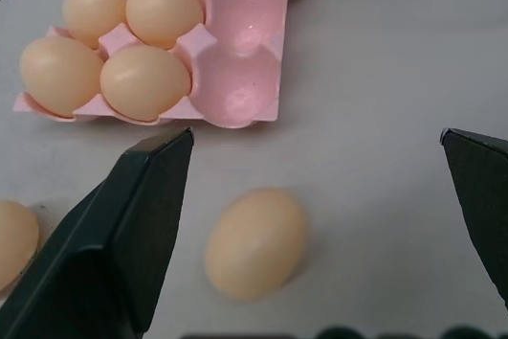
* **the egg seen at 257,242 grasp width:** 35mm
